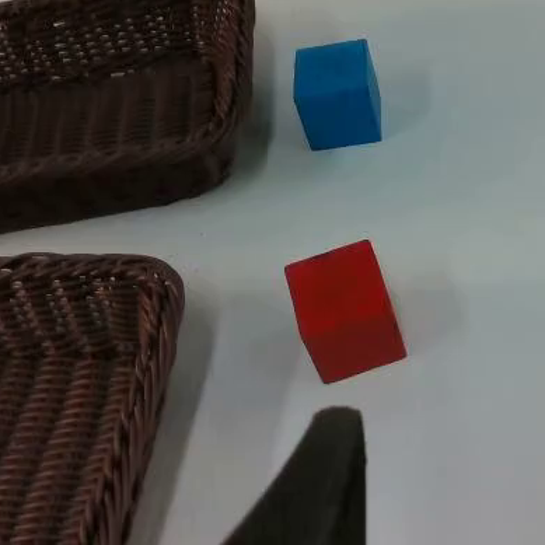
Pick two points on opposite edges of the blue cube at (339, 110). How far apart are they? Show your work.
Actual size ≈ 6.7 cm
Endpoints: (328, 45), (345, 146)
Size in pixels = √((345 − 328)² + (146 − 45)²) = 102 px
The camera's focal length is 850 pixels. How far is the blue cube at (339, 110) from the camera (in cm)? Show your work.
Distance from the camera = focal length × actual size / size in pixels = 850 × 6.7 / 102 = 55.8 cm
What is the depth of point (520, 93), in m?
0.583
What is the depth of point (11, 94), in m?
0.649
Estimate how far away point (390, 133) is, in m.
0.578
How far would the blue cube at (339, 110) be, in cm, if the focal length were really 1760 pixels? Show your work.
Distance from the camera = focal length × actual size / size in pixels = 1760 × 6.7 / 102 = 115.6 cm
